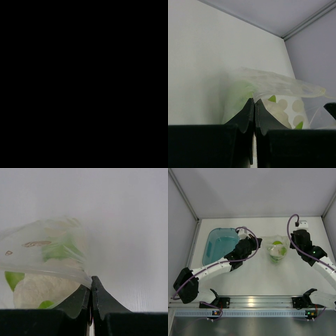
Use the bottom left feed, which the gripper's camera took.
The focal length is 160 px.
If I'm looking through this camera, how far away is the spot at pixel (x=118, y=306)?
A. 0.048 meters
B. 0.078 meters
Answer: B
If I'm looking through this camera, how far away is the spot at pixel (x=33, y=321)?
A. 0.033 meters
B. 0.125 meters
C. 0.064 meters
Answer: A
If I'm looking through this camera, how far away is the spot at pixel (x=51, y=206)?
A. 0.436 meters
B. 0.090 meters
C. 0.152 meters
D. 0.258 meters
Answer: A
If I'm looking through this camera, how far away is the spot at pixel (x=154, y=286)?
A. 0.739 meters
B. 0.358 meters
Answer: B
